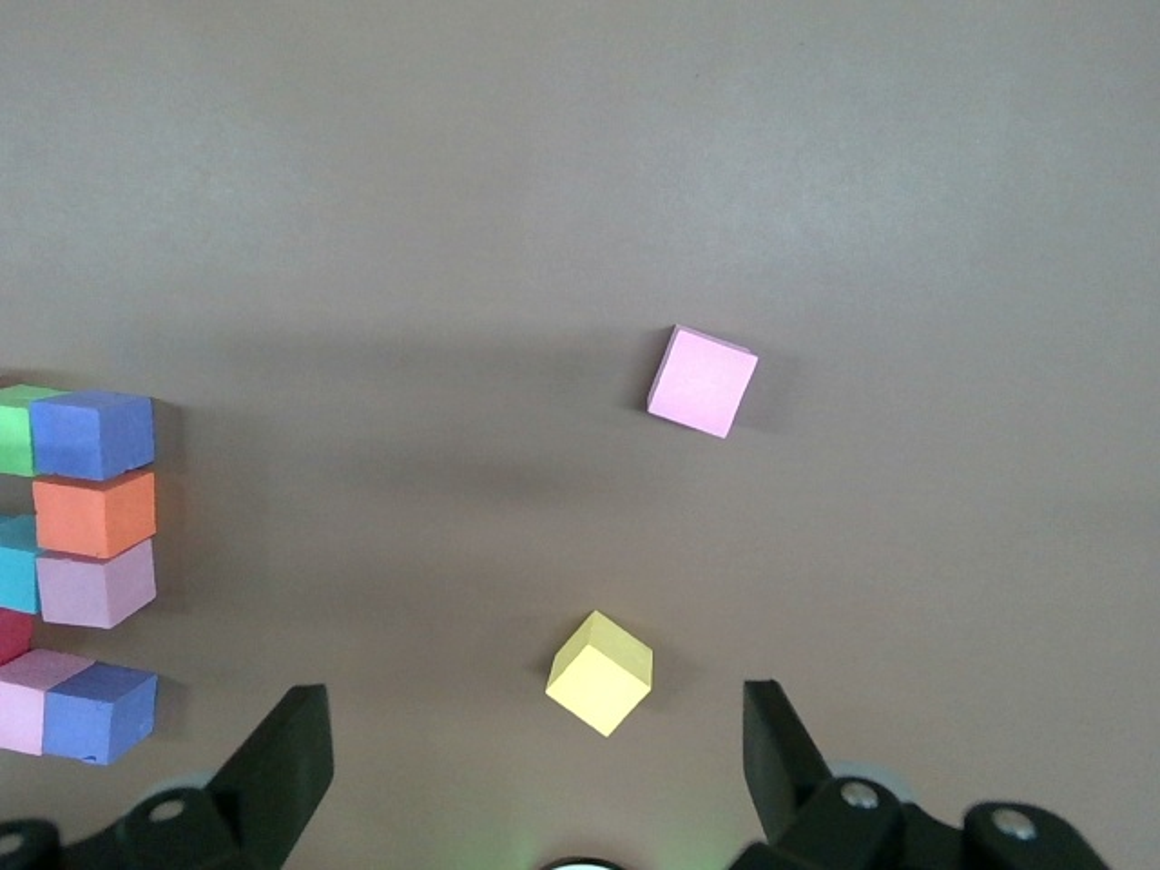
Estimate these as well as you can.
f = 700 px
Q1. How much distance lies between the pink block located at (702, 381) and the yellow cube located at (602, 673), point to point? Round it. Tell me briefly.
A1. Somewhere around 0.24 metres.

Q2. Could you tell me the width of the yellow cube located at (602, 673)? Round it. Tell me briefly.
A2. 0.08 metres, roughly.

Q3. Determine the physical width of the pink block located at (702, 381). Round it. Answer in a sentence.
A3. That'd be about 0.06 metres.

